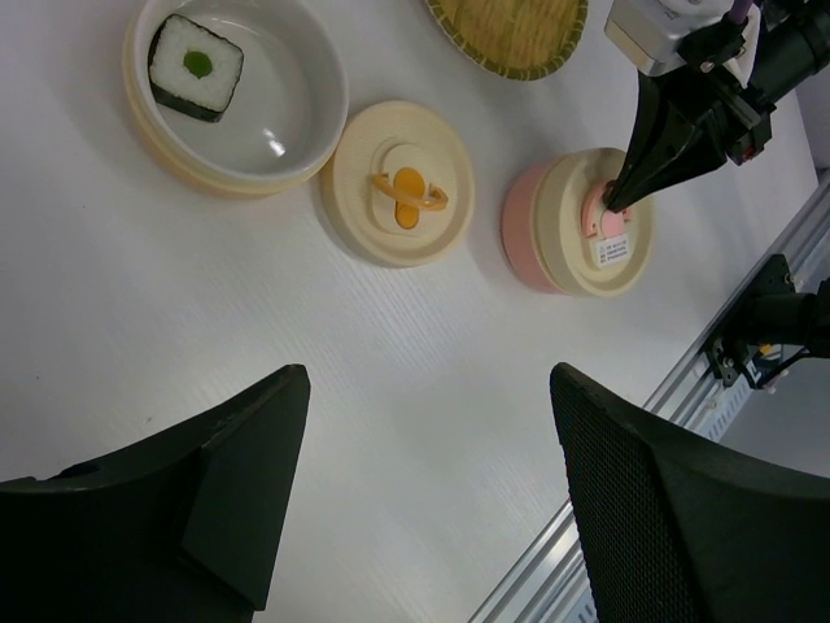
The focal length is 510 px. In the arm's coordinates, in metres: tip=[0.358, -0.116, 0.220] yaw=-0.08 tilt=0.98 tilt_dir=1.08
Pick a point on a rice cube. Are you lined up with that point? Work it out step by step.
Rice cube: at (193, 65)
Where the gripper would land if lowered vertically: (268, 343)
Error right in the picture ≈ -0.048 m
Error up in the picture ≈ 0.151 m
Picture right, in the arm's axes = (cos(yaw), sin(yaw)) = (cos(-0.08), sin(-0.08)) = (0.997, -0.080)
Picture up, in the arm's axes = (-sin(yaw), cos(yaw)) = (0.080, 0.997)
Move = error right * picture right + error up * picture up = -0.048 * (0.997, -0.080) + 0.151 * (0.080, 0.997) = (-0.036, 0.154) m
New position = tip + move = (0.358, -0.116) + (-0.036, 0.154) = (0.322, 0.038) m
Length of the move = sqrt((-0.036)^2 + 0.154^2) = 0.158 m
Lined up (within 0.02 m)? 0.158 >= 0.02, so no
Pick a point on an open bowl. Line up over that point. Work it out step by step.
Open bowl: at (301, 122)
Where the gripper would land if lowered vertically: (268, 343)
Error right in the picture ≈ 0.016 m
Error up in the picture ≈ 0.139 m
Picture right, in the arm's axes = (cos(yaw), sin(yaw)) = (cos(-0.08), sin(-0.08)) = (0.997, -0.080)
Picture up, in the arm's axes = (-sin(yaw), cos(yaw)) = (0.080, 0.997)
Move = error right * picture right + error up * picture up = 0.016 * (0.997, -0.080) + 0.139 * (0.080, 0.997) = (0.027, 0.137) m
New position = tip + move = (0.358, -0.116) + (0.027, 0.137) = (0.385, 0.021) m
Length of the move = sqrt(0.027^2 + 0.137^2) = 0.140 m
Lined up already (within 0.02 m)? 0.140 >= 0.02, so no
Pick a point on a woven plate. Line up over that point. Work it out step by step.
Woven plate: at (506, 27)
Where the gripper would land if lowered vertically: (268, 343)
Error right in the picture ≈ 0.185 m
Error up in the picture ≈ 0.248 m
Picture right, in the arm's axes = (cos(yaw), sin(yaw)) = (cos(-0.08), sin(-0.08)) = (0.997, -0.080)
Picture up, in the arm's axes = (-sin(yaw), cos(yaw)) = (0.080, 0.997)
Move = error right * picture right + error up * picture up = 0.185 * (0.997, -0.080) + 0.248 * (0.080, 0.997) = (0.204, 0.232) m
New position = tip + move = (0.358, -0.116) + (0.204, 0.232) = (0.562, 0.116) m
Length of the move = sqrt(0.204^2 + 0.232^2) = 0.309 m
Lined up already (within 0.02 m)? 0.309 >= 0.02, so no
